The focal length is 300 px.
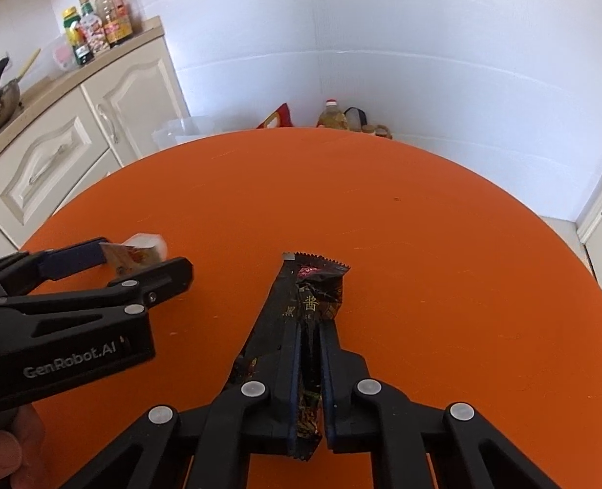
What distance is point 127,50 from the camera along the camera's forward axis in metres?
0.67

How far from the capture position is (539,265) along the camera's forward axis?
0.14 m

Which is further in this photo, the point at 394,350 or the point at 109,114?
the point at 109,114

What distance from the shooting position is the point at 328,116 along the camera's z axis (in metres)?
0.91

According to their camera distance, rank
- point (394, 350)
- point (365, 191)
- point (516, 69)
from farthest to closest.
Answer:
point (516, 69) → point (365, 191) → point (394, 350)

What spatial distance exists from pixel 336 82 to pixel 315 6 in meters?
0.27

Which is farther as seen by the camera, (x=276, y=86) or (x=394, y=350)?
(x=276, y=86)

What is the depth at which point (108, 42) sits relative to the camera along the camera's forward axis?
66.6 cm

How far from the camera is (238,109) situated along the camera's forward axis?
1.02 metres

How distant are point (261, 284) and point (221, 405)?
0.09 m

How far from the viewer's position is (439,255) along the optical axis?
154mm

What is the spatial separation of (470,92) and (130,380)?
1.05 metres

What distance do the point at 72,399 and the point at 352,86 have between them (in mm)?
1006

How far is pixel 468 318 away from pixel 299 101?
985 millimetres

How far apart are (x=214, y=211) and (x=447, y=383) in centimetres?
17.1

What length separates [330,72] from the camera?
2.774 ft

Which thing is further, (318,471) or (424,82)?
(424,82)

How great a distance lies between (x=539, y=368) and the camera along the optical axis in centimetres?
10.4

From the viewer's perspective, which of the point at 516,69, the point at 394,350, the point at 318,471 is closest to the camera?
the point at 318,471

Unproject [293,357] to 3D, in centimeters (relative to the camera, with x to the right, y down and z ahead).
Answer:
(-0.2, 3.5, 8.8)

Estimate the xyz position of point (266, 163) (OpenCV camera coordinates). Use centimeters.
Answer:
(-2.7, -6.2, 22.3)

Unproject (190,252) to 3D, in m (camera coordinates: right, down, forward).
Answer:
(-0.068, 0.005, 0.177)

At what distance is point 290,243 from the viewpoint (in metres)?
0.17
